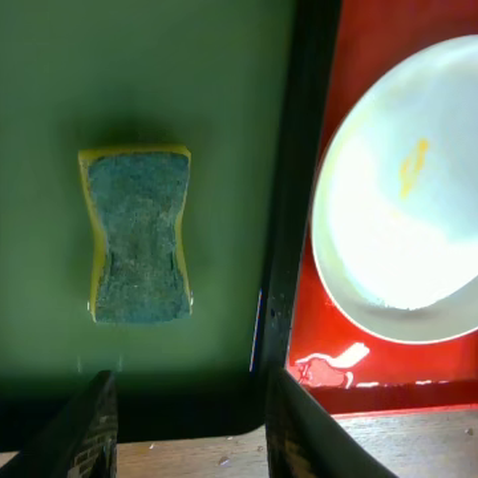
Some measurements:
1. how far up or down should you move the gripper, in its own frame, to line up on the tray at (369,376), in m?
0.152 down
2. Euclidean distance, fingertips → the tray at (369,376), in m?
0.257
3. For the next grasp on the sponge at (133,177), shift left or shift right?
left
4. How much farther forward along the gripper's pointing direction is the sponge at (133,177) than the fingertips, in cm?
13.2
